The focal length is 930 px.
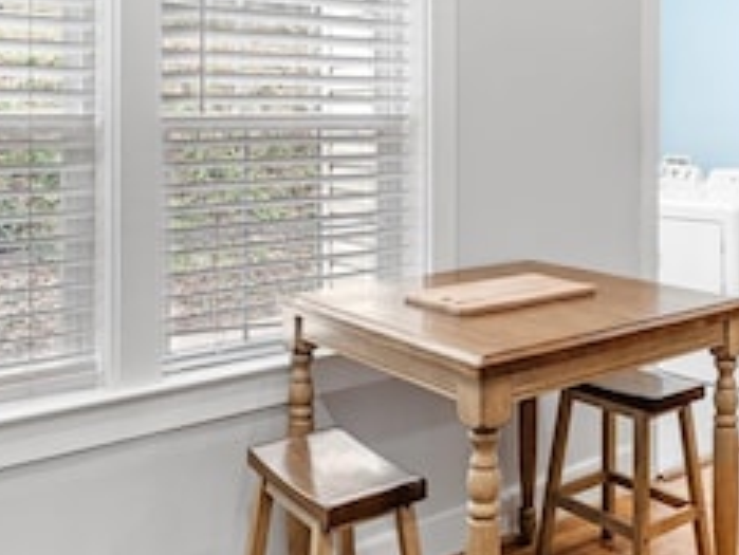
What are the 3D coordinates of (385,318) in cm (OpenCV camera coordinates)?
(5, 8, 214)

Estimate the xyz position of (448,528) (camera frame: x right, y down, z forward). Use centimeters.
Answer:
(26, 72, 289)

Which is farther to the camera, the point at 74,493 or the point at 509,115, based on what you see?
the point at 509,115

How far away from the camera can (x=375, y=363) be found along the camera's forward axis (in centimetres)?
217

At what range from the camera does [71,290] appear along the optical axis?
2.32 m

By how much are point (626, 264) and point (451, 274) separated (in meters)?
0.82

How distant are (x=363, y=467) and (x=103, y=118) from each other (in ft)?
3.21

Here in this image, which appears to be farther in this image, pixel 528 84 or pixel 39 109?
pixel 528 84

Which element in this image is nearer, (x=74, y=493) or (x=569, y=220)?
(x=74, y=493)

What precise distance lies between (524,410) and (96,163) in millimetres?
1433

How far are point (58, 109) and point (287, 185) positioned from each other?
583 millimetres

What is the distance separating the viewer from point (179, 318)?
2453mm

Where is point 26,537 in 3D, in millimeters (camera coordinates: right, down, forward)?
(-700, 535, 2301)

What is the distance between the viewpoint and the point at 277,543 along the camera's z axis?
2.58 metres

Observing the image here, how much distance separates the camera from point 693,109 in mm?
5064

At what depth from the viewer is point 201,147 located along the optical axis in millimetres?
2411

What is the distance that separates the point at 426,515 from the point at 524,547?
34cm

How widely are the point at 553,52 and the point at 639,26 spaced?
1.35ft

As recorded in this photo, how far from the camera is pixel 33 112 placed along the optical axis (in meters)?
2.21

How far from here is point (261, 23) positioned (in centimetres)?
245

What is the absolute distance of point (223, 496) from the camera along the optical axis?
8.30 feet
